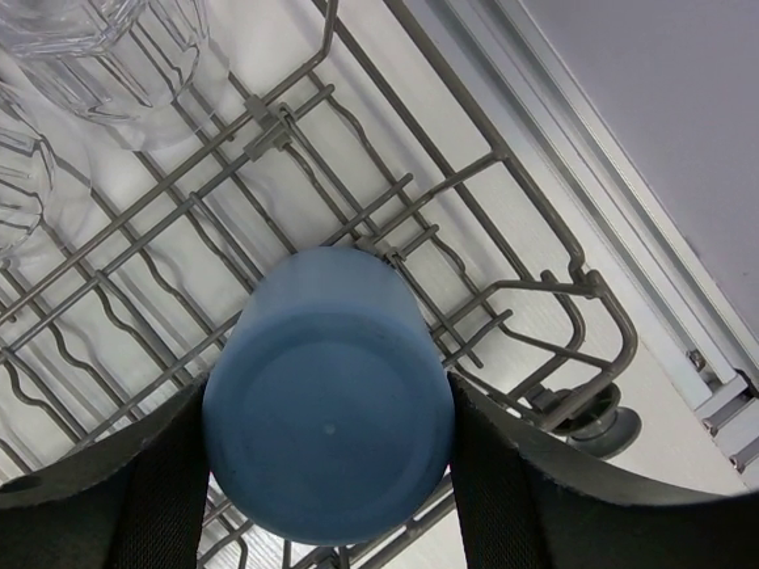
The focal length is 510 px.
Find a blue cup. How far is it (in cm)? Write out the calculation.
Location: (329, 400)
Edges: (227, 344), (447, 459)
Size in the image = sqrt((447 - 227)^2 + (459 - 344)^2) = 248 px
Physical size: about 5.9 cm
Depth = focal length * physical size / size in the image = 510 * 5.9 / 248 = 12.1 cm
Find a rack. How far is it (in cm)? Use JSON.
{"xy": [12, 334], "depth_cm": 24.9}
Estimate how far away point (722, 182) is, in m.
0.25
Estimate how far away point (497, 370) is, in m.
0.26
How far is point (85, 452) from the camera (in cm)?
9.3
